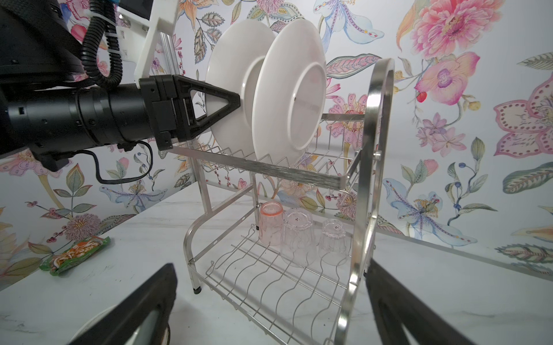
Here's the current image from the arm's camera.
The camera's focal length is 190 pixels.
Query: What distance separates the dish rack seen at 317,288 from the camera? Roughly is fine.
Result: around 42 cm
Query: My fingers vs the dish rack seen at 317,288: how far apart, left to right? Roughly is fine.
Result: right by 11 cm
Query: Tell me the up/down offset of the dish rack seen at 317,288 relative to the end effector's line of sight in the wrist image. Roughly is fine.
Result: down by 33 cm
